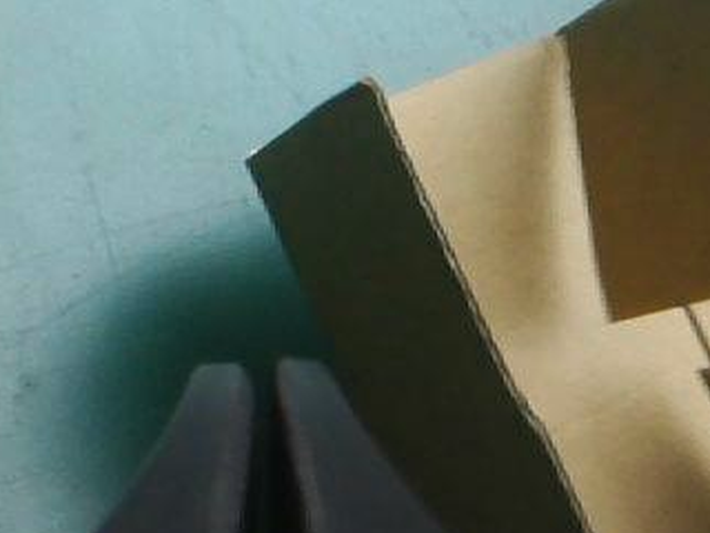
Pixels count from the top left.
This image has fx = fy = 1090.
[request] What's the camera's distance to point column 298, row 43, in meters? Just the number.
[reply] 0.380
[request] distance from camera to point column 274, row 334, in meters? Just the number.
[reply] 0.342
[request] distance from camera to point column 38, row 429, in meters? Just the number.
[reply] 0.302
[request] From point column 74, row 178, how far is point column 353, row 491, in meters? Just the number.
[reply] 0.256
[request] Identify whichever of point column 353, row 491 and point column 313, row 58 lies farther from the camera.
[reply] point column 313, row 58
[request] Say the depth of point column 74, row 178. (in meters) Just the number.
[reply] 0.328
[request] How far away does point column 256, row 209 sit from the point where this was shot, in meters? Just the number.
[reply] 0.353
